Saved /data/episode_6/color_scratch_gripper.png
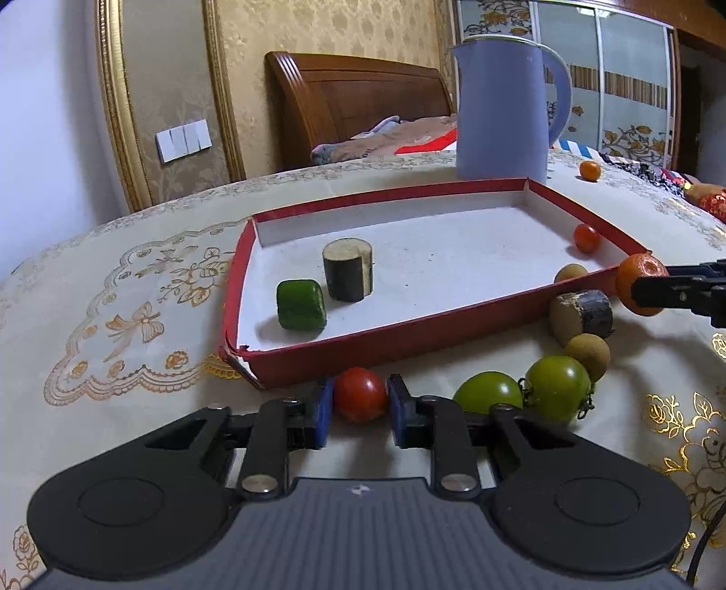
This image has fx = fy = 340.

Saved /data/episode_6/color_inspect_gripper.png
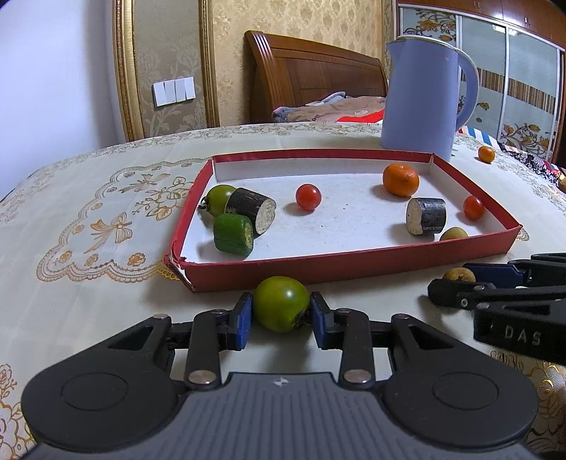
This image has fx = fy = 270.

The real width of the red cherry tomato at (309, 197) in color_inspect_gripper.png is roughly 27 mm.
